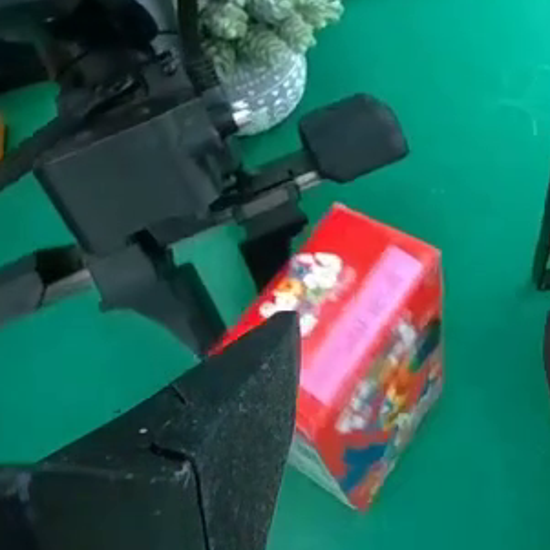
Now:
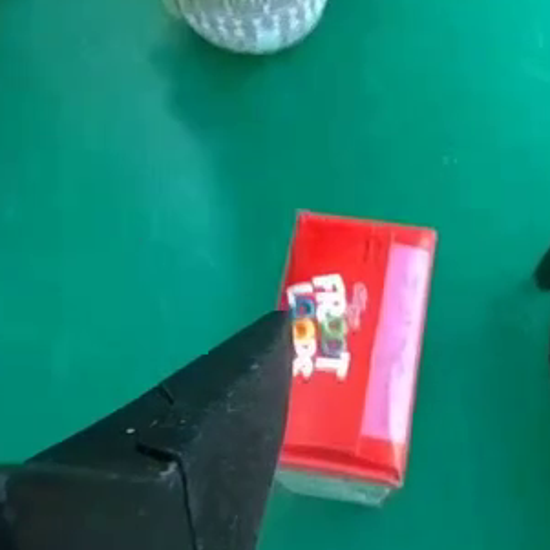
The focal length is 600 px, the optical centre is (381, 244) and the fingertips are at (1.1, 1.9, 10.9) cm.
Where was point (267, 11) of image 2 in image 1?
[253, 96]
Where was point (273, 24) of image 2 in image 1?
[259, 107]
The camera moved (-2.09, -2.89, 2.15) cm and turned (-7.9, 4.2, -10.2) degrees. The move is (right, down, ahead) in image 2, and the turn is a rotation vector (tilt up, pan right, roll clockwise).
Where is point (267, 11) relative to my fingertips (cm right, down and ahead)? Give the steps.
Match in image 1: (253, 96)
Lens distortion: small
Without the rotation = (253, 96) rotated by (7.9, -4.2, 10.2) degrees = (237, -25)
Parallax in y = -25 - 11 = -36 px
Pixels from centre = -25 - 244 = -269 px
Depth = (focal length * move down - pixels from centre * move ahead) / parallax = (600 * (-2.89) - (-269) * 2.15) / (-36) = (-1734 - (-578.35)) / (-36) = -1155.65 / (-36) = 32.1 cm
Right of the camera = (x - centre x) * depth / focal length = (267 - 381) * 32.1 / 600 = -6.1 cm
Down from the camera = (y - centre y) * depth / focal length = (11 - 244) * 32.1 / 600 = -12.5 cm
From the fingertips = (right, down, depth) - fingertips = (-6.1, -12.5, 32.1) - (1.1, 1.9, 10.9) = (-7.2, -14.4, 21.2) cm
If I closed now, would that point be between the fingertips? no
